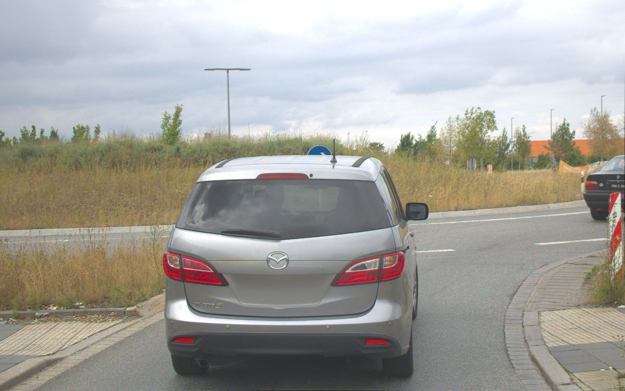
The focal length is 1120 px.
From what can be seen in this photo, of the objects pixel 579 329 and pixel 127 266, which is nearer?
pixel 579 329

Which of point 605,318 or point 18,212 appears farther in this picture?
point 18,212

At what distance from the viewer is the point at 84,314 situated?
36.0 ft

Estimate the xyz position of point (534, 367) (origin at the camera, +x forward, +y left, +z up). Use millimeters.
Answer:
(8500, -1703, -1332)

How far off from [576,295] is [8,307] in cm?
614

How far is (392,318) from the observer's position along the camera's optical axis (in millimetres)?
7143

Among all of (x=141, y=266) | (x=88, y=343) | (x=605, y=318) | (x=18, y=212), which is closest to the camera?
(x=88, y=343)

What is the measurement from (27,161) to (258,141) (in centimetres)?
659

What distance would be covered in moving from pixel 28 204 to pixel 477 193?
10624 mm

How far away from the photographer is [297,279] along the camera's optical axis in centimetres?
711

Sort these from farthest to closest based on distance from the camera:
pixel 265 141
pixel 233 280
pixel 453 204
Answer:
1. pixel 265 141
2. pixel 453 204
3. pixel 233 280

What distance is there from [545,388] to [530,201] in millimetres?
20256

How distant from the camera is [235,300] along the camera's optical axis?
7.18 m

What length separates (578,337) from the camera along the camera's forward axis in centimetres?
967

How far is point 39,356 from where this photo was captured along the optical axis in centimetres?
906

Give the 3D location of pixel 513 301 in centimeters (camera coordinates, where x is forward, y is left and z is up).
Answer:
(1215, -221, -118)

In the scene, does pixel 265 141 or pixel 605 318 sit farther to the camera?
pixel 265 141

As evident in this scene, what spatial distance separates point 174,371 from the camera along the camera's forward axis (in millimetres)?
7253

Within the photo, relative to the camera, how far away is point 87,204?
1022 inches

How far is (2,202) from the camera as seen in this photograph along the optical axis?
26707mm

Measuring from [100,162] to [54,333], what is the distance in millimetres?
20665

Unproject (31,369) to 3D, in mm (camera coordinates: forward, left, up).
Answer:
(8203, 2051, -1295)

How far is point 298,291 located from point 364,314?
0.45 metres
